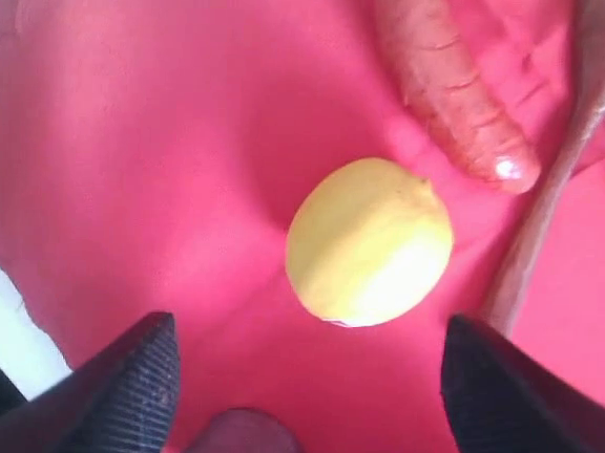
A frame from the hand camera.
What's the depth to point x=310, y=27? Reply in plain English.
The distance between the lens and point x=310, y=27 is 21.1 centimeters.
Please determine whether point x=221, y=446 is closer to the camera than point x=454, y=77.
No
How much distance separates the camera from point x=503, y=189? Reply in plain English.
Point x=503, y=189 has a depth from the camera of 19.4 centimeters.
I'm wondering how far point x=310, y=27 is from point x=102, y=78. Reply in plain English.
Taking depth into account, point x=102, y=78 and point x=310, y=27 are 9.8 centimeters apart.
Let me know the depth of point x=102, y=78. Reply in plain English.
In camera coordinates, point x=102, y=78 has a depth of 23.5 centimeters.
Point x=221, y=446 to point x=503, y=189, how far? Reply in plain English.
The real-world distance between point x=221, y=446 and point x=503, y=189 is approximately 16.3 centimeters.
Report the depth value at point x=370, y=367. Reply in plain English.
The picture puts point x=370, y=367 at a depth of 24.0 centimeters.
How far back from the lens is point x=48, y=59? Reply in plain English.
From the lens, point x=48, y=59 is about 23.8 centimeters away.
